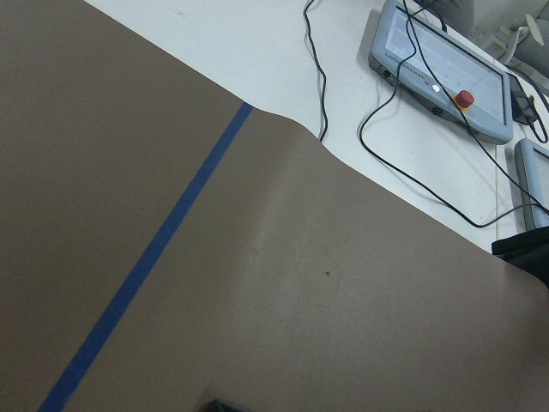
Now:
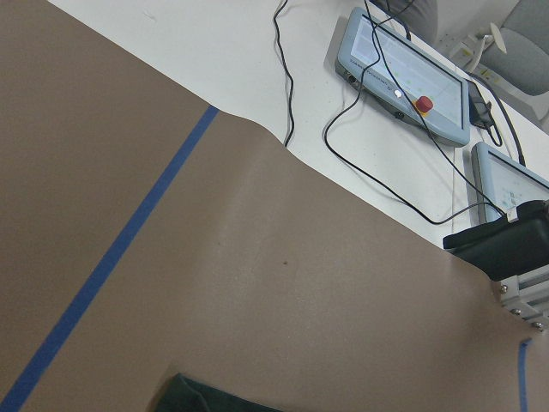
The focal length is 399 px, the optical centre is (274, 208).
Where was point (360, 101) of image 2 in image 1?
[396, 97]
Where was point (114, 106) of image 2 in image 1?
[143, 104]
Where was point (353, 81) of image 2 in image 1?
[388, 75]
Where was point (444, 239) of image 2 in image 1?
[493, 244]
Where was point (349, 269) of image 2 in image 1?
[396, 279]
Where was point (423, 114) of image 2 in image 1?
[463, 110]
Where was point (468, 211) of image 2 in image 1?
[513, 213]
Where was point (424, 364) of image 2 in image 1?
[481, 386]
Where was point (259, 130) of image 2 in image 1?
[296, 129]
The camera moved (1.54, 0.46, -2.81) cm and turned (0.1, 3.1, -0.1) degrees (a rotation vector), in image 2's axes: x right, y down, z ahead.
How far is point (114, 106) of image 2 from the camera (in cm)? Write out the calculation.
In image 1: (143, 104)
Lens distortion: small
With the camera's turn undone = (143, 104) rotated by (-0.1, -3.1, 0.1) degrees = (119, 102)
Disparity in x = 119 − 114 = 5 px, too small to triangulate
Depth by eye ≈ 33.5 cm
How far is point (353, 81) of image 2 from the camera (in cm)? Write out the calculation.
In image 1: (388, 75)
Lens distortion: small
With the camera's turn undone = (388, 75) rotated by (-0.1, -3.1, 0.1) degrees = (365, 78)
Disparity in x = 365 − 353 = 12 px
Pixels from centre = 365 − 274 = 91 px
Depth = (focal length × move right − pixels from centre × move ahead) ÷ disparity = (399 × 1.54 − 91 × (-2.81)) ÷ 12 = (614.46 − (-255.71)) ÷ 12 = 870.17 ÷ 12 = 72.5 cm
